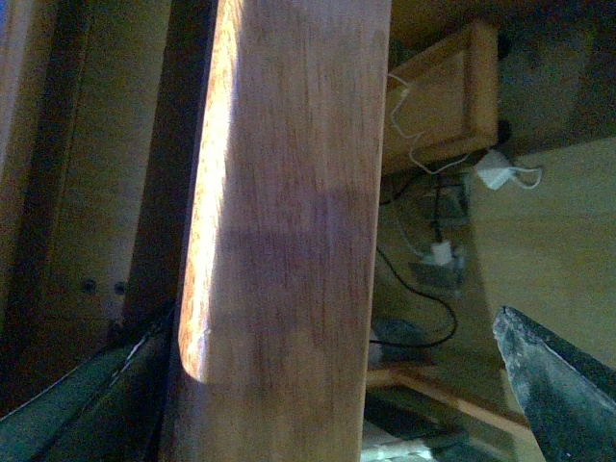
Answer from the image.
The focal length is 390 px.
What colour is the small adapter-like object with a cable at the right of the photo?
The small adapter-like object is white.
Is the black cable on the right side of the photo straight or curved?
It is curved.
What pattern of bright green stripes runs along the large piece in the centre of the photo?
The large central piece has no bright green stripes; it has a brown wood-grain surface.
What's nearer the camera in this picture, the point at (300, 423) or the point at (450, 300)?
point at (300, 423)
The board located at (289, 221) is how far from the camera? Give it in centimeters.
8.1
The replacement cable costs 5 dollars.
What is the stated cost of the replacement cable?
The replacement cable costs 5 dollars.
